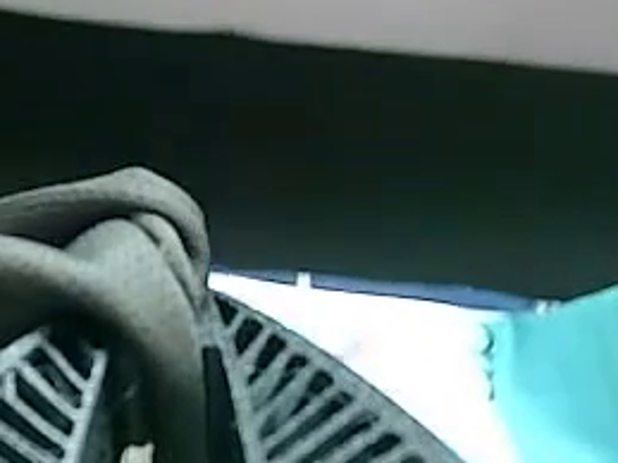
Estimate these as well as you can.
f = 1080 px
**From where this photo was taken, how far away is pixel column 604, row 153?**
53.7 centimeters

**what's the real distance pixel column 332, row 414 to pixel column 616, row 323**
28.7 centimeters

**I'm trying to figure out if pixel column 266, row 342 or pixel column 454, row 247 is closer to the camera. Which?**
Pixel column 266, row 342

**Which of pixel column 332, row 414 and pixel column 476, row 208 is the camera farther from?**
Pixel column 476, row 208

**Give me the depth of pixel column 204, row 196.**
46.1 centimeters

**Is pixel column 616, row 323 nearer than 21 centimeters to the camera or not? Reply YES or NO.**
NO

